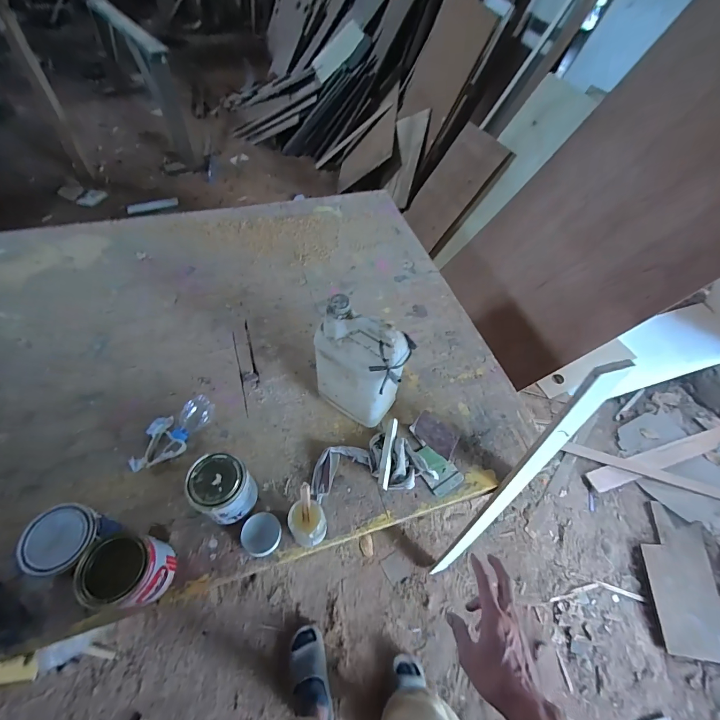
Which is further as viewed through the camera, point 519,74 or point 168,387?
point 519,74

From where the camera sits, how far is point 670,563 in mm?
1411

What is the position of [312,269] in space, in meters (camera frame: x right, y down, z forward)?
(-0.157, -0.295, 1.153)

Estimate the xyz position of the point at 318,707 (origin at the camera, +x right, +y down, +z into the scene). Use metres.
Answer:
(-0.135, 1.114, 1.128)

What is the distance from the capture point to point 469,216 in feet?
6.413

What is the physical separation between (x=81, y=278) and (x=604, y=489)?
215.0 cm

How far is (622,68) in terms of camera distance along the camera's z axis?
1.389m

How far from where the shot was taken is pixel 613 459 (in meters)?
1.621

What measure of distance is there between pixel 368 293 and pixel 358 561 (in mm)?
1054

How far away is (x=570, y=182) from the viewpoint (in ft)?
4.852

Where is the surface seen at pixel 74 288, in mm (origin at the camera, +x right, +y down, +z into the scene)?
(-842, -211, 1038)

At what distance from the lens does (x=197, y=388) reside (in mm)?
894

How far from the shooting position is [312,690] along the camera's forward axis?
3.814ft

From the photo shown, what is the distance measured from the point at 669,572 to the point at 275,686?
156.1cm

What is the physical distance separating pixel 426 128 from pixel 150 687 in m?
3.021

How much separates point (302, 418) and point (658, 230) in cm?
140.2

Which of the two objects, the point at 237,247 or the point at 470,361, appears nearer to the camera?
the point at 470,361

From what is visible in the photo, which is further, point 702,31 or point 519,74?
point 519,74

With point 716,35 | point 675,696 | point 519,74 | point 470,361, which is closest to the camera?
point 470,361

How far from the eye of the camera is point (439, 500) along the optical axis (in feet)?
2.541

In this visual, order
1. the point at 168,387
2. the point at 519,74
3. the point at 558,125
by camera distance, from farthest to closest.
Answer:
1. the point at 519,74
2. the point at 558,125
3. the point at 168,387

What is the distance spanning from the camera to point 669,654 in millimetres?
1293

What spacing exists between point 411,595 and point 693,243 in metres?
1.587
